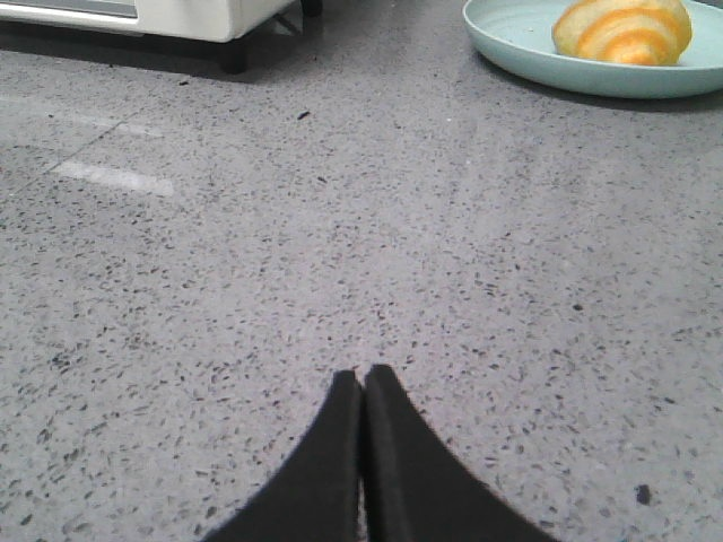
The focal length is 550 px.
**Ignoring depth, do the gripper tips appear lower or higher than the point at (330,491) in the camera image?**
In the camera image, the gripper tips appear higher than the point at (330,491).

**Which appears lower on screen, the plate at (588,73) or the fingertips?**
The fingertips are lower in the photo.

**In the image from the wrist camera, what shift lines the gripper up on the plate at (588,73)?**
Lining the jaws up with the plate at (588,73) requires a translation of 5.1 inches to the right and 2.3 inches up.

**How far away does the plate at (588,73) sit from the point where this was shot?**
The estimated depth of the plate at (588,73) from the camera is 12.6 inches.

